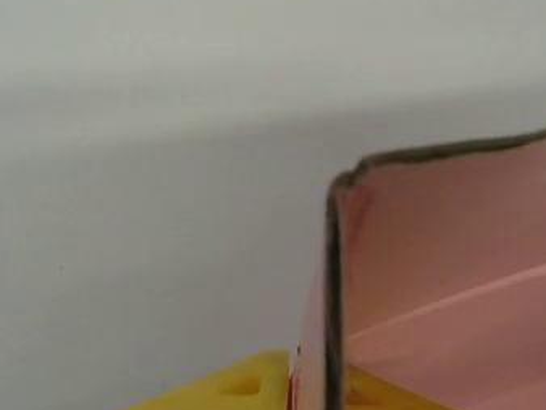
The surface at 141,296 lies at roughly 226 mm from the camera.
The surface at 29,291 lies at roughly 223 mm from the camera.
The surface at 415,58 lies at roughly 316 mm from the camera.
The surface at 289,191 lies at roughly 259 mm from the camera.
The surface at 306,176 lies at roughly 264 mm from the camera.
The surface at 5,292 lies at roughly 222 mm from the camera.
